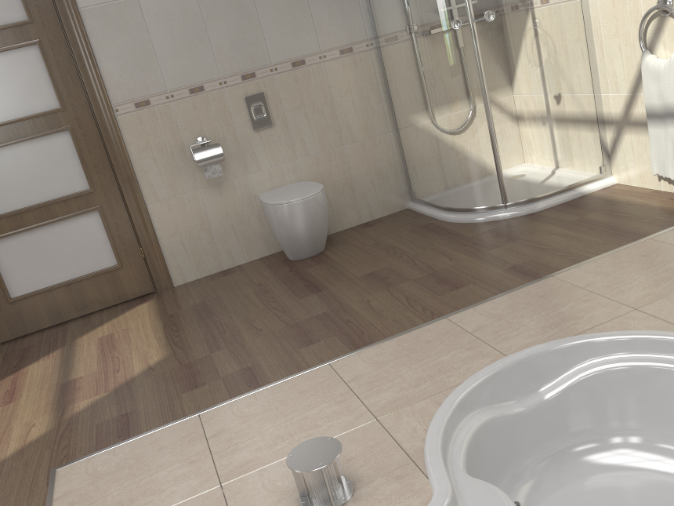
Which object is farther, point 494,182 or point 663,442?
point 494,182

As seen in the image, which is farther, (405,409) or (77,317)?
(77,317)

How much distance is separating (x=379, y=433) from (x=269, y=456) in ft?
1.11

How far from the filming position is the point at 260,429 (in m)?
2.27

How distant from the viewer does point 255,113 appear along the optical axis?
4.02 m

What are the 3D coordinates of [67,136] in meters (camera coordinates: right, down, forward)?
(-1.44, -0.62, 3.77)

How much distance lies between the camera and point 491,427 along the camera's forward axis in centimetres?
213

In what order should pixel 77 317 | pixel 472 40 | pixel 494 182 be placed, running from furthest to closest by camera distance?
pixel 77 317, pixel 494 182, pixel 472 40

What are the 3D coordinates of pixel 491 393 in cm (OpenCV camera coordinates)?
(49, 45, 220)

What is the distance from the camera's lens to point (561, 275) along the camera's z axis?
2.82 meters

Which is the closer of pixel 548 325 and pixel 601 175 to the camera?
pixel 548 325

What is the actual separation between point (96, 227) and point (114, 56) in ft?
3.06

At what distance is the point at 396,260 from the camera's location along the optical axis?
3.53m

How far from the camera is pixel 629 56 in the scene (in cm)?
342

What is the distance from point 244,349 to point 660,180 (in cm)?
226

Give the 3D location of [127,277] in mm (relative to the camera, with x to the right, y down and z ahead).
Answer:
(-1192, 138, 4004)

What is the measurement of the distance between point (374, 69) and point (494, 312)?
2.07 metres

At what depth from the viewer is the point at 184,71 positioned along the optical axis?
3856mm

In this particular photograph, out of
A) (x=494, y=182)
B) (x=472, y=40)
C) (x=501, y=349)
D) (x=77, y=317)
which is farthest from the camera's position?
(x=77, y=317)

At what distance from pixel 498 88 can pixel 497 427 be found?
2.00 metres

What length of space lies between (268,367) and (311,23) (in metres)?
2.20

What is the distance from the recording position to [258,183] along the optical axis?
411 cm

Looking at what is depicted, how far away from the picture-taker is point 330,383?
2.45 m
